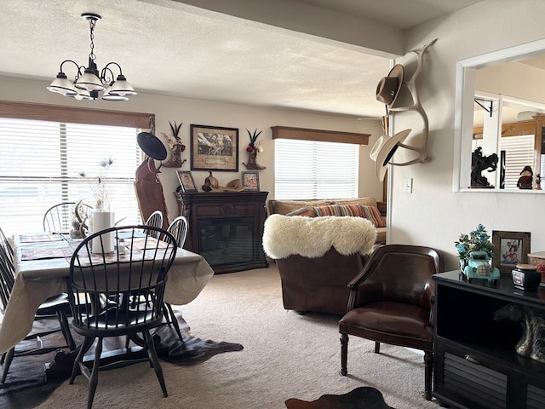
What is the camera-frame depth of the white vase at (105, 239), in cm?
276.6
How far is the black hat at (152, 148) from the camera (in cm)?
405.1
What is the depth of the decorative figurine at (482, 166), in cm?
268.6
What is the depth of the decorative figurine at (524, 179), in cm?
259.6
